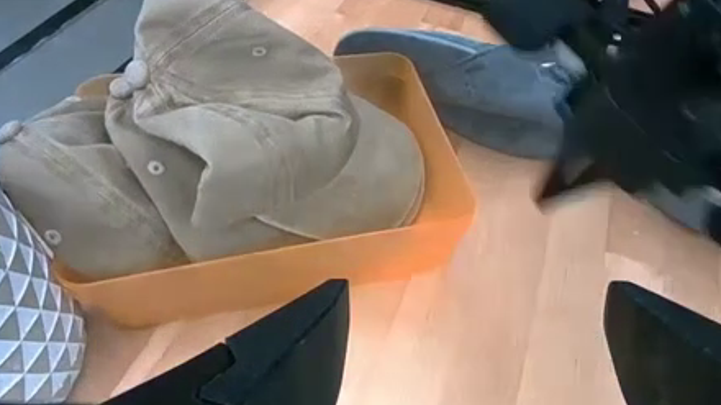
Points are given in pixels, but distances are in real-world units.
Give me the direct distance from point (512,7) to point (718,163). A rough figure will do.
About 126 millimetres, straight-line.
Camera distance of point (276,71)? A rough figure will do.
Roughly 325 millimetres from the viewpoint.
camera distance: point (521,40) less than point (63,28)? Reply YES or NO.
YES.
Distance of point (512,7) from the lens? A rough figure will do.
The camera is 267 millimetres from point (512,7).
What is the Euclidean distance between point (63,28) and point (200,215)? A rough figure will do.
Roughly 2044 millimetres.
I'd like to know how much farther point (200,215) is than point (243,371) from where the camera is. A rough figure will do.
My estimate is 235 millimetres.
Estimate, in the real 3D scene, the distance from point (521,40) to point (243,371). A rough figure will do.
About 244 millimetres, straight-line.
